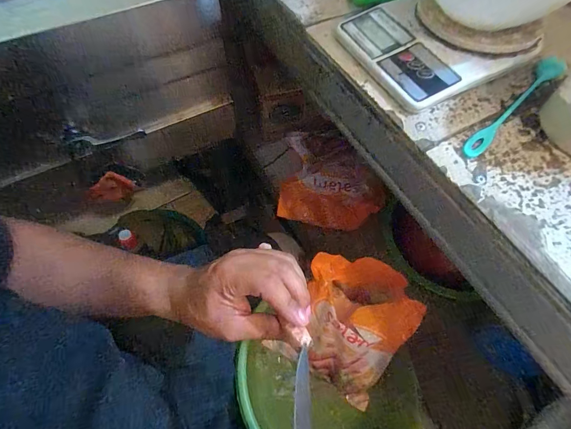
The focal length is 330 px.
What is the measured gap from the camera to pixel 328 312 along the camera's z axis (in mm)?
532

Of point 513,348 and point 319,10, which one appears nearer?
point 319,10

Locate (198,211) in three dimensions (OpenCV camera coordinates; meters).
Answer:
(-0.215, -0.010, 0.825)

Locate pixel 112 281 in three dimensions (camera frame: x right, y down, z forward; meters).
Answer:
(-0.169, 0.065, 0.333)

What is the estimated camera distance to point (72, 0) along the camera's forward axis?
0.48m

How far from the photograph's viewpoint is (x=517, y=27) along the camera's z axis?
0.33 meters

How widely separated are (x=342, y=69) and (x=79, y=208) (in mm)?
536

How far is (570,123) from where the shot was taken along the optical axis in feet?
1.01

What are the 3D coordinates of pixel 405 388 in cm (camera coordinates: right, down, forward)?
(20.7, 29.8, 59.9)

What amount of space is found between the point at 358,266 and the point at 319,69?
1.032 ft

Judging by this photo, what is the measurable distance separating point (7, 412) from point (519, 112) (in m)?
0.56

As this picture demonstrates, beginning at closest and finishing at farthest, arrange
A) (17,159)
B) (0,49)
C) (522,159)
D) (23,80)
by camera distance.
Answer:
(522,159)
(0,49)
(23,80)
(17,159)

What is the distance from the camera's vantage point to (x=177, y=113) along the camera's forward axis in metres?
0.61

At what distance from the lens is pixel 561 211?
28.0cm

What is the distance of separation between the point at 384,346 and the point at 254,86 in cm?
52.0

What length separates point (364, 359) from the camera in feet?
1.85

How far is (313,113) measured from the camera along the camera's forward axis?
704 millimetres

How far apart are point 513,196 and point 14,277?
1.502 ft

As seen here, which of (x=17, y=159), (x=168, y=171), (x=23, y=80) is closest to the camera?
(x=23, y=80)

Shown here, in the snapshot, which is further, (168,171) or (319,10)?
(168,171)

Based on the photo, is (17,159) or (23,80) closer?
(23,80)

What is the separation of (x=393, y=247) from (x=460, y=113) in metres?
0.38

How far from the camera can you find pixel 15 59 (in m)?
0.41
